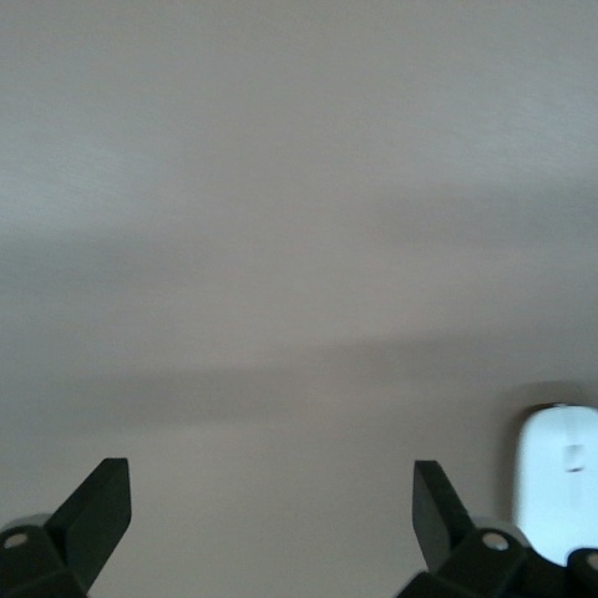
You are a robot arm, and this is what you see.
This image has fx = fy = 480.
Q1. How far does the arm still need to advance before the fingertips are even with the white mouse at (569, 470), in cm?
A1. Still 10.9 centimetres.

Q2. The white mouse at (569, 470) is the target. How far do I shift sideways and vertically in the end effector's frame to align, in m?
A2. The sideways and vertical offset from the gripper's axis to the white mouse at (569, 470) is 0.165 metres to the right and 0.043 metres down.

